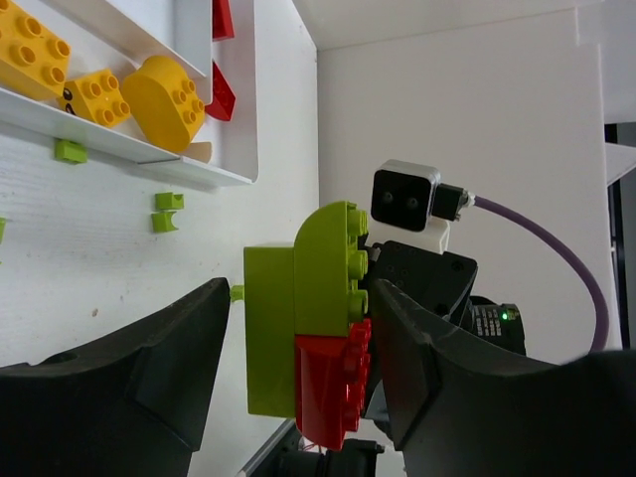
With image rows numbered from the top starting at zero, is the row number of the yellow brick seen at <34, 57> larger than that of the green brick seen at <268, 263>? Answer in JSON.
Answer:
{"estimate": "no"}
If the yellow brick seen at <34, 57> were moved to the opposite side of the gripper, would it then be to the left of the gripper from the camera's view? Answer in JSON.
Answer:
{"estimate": "no"}
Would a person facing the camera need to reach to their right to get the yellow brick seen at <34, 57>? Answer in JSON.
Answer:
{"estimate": "yes"}
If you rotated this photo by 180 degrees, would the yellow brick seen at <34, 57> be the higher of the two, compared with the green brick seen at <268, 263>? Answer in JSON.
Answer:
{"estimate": "no"}
